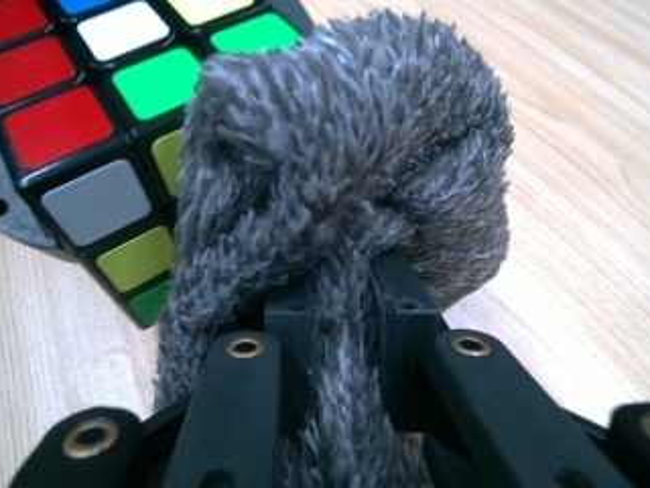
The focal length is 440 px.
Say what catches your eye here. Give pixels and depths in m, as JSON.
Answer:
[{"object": "shaggy grey cloth", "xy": [344, 153], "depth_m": 0.074}]

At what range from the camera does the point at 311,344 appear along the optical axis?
0.078 m

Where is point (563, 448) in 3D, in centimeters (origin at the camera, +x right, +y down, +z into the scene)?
(2.7, 2.3, 5.1)

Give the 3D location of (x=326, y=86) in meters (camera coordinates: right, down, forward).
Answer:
(0.000, -0.026, 0.073)

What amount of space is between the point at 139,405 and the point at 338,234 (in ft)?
0.423

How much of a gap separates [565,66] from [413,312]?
0.999ft

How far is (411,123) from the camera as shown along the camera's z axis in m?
0.081

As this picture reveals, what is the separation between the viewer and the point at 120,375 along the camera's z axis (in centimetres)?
17.3

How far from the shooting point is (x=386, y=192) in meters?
0.088

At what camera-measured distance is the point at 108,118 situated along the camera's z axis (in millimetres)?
80

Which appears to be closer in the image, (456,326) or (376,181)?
(376,181)

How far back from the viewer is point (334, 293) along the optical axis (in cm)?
8.3

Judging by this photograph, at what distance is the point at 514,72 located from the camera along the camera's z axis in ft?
0.988

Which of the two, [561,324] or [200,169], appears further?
[561,324]

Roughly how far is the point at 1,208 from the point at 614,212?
26.1 centimetres

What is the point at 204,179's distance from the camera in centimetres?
7.3

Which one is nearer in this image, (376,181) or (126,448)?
(126,448)
